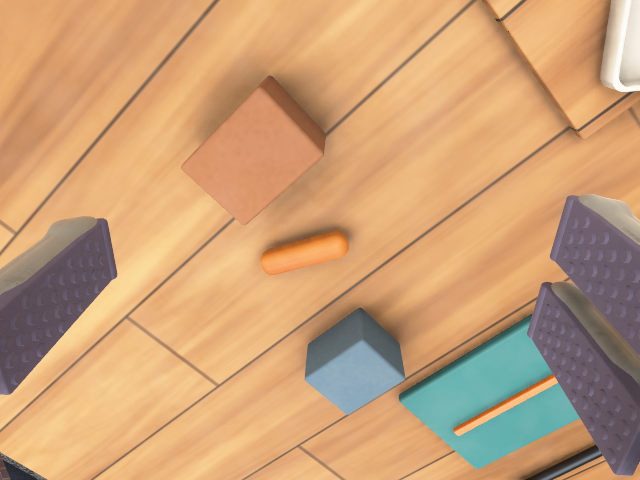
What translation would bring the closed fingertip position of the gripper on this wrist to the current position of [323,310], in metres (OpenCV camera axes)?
(0.001, 0.062, 0.309)

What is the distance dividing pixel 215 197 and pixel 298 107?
0.294ft

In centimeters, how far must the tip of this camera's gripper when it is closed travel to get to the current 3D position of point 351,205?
26.1

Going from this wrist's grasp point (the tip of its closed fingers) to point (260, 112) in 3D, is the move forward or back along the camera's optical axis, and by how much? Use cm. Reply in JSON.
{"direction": "forward", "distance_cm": 17.2}

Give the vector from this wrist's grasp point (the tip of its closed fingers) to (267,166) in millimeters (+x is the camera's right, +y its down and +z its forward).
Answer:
(-38, -55, 189)

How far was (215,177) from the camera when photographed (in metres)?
0.324

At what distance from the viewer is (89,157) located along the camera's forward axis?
37.8cm

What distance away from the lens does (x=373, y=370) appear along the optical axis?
0.405m

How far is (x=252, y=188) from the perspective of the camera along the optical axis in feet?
1.073

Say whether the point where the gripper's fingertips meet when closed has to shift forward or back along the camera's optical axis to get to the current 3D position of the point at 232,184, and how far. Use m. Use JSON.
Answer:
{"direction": "forward", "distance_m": 0.196}

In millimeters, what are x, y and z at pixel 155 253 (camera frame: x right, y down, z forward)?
(-148, 12, 417)

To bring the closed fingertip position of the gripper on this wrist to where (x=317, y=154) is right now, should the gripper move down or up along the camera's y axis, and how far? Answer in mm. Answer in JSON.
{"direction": "up", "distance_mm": 63}

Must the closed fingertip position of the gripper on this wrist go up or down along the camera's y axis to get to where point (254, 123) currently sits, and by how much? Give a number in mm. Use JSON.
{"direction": "up", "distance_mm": 81}

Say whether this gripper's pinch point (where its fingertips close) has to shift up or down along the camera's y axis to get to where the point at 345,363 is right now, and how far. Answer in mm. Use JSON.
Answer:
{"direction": "down", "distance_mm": 102}

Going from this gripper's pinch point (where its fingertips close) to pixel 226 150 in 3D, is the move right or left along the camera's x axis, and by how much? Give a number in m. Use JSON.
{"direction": "left", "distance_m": 0.065}

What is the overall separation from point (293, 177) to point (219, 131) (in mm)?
58

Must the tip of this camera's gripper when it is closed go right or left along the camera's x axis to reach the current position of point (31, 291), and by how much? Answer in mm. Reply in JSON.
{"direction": "left", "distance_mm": 62}

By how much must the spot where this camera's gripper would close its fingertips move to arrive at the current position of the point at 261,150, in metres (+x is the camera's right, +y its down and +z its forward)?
(-0.042, -0.065, 0.184)

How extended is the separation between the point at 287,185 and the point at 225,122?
0.193ft

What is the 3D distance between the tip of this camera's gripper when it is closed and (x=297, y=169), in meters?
0.197
